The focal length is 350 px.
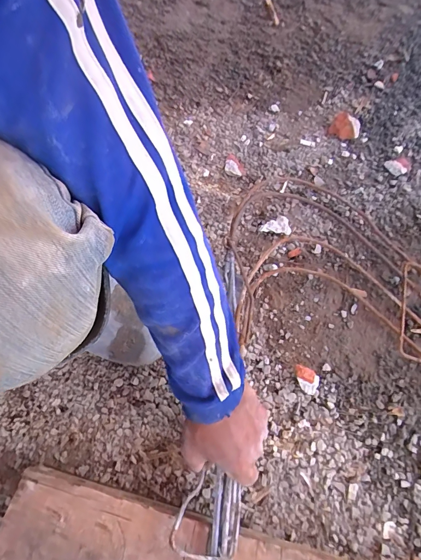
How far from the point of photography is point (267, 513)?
437 millimetres

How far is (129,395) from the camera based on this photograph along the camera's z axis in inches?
19.29

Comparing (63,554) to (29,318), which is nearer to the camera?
(29,318)

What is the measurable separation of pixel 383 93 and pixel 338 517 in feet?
2.69

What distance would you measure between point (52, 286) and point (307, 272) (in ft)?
1.54

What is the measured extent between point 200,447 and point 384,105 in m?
0.78

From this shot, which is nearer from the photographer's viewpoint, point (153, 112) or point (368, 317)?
point (153, 112)

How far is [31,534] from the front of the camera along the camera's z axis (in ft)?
1.23

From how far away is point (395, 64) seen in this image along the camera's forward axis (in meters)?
0.84

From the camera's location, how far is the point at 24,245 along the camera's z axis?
0.466 ft

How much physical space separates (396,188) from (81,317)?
66.1 cm

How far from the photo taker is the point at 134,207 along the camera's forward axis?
0.698ft

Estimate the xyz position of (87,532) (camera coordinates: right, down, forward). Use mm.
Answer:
(-132, 273, 378)

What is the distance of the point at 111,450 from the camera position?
460 millimetres

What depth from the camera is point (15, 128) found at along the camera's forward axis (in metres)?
0.16

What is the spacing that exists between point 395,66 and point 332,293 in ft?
2.12

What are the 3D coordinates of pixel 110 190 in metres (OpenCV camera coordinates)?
(-0.056, -0.051, 0.198)

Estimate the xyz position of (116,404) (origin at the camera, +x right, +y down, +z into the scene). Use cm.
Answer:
(-13.0, 17.3, 48.5)

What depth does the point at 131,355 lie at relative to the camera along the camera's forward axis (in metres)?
0.47

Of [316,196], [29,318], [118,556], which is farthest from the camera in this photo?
[316,196]

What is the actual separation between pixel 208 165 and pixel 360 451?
1.730 feet

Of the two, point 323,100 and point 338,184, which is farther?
point 323,100

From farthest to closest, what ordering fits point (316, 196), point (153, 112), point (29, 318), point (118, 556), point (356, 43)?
1. point (356, 43)
2. point (316, 196)
3. point (118, 556)
4. point (153, 112)
5. point (29, 318)
